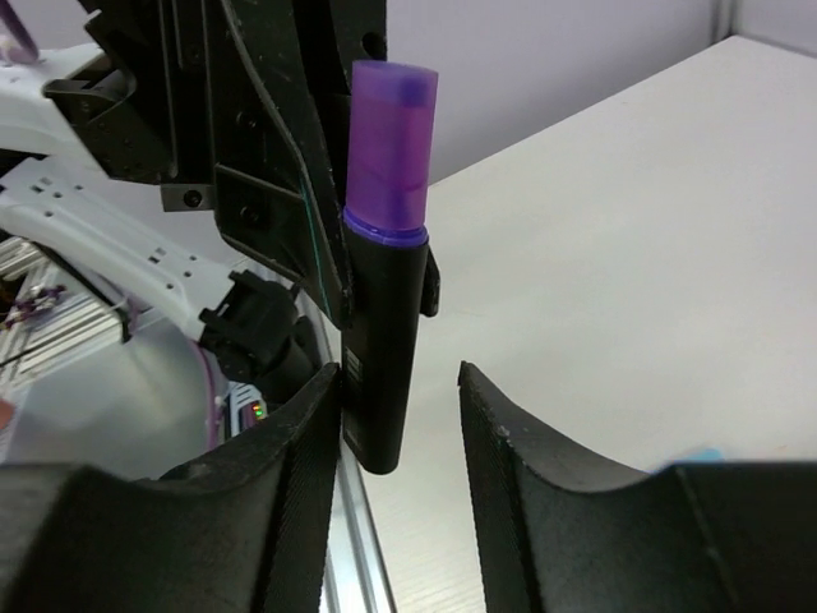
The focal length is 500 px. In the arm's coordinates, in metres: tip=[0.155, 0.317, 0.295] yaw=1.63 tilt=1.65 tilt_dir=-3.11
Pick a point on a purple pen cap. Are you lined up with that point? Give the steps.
Purple pen cap: pixel (392, 95)
Spot straight below the gripper: (399, 377)
Error right in the picture ≈ 0.026 m
Error up in the picture ≈ 0.003 m
Picture right, in the arm's axes = (cos(yaw), sin(yaw)) = (cos(1.63), sin(1.63)) = (-0.059, 0.998)
Picture up, in the arm's axes = (-sin(yaw), cos(yaw)) = (-0.998, -0.059)
Move = error right × picture right + error up × picture up = 0.026 × (-0.059, 0.998) + 0.003 × (-0.998, -0.059) = (-0.005, 0.026) m
New position = tip + move = (0.155, 0.317) + (-0.005, 0.026) = (0.150, 0.343) m
Length of the move = √((-0.005)² + 0.026²) = 0.026 m
Lined up (within 0.02 m)? 0.026 ≥ 0.02, so no
